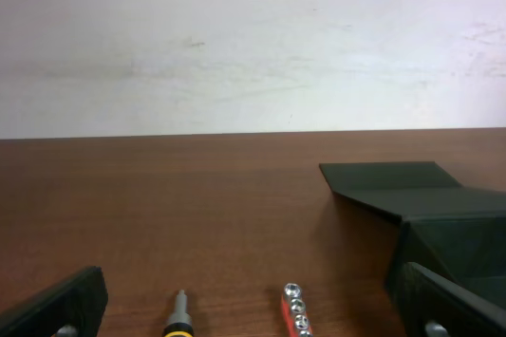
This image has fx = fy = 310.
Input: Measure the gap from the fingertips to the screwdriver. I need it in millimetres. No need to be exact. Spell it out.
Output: One hundred seventy-nine millimetres.
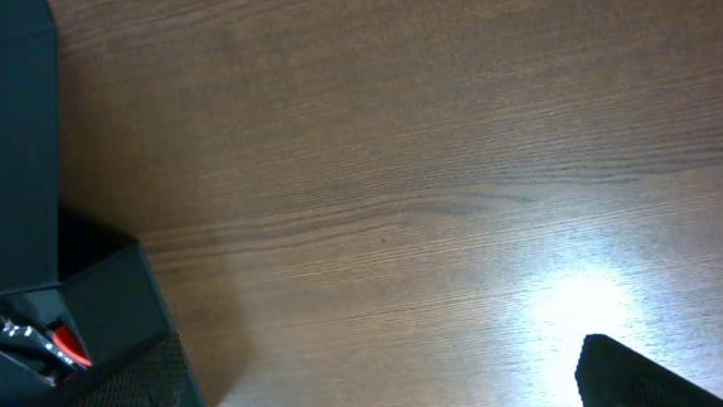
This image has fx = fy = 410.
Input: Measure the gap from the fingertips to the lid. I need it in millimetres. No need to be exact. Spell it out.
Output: Three hundred fifty-seven millimetres.
